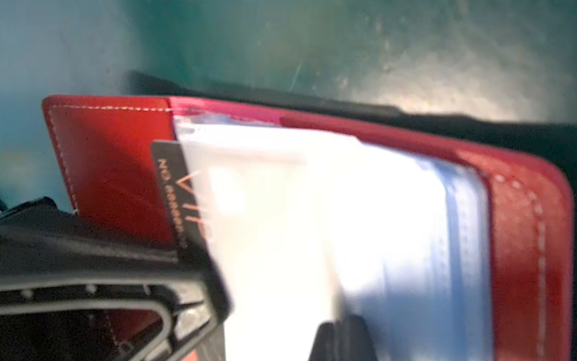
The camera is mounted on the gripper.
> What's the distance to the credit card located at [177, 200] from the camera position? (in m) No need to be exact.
0.12 m
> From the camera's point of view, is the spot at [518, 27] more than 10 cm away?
no
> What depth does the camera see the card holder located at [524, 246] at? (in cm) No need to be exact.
7 cm
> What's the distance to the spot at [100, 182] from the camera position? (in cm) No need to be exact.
15 cm
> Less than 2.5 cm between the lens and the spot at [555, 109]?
no
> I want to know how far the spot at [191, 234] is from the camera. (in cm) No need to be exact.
12 cm
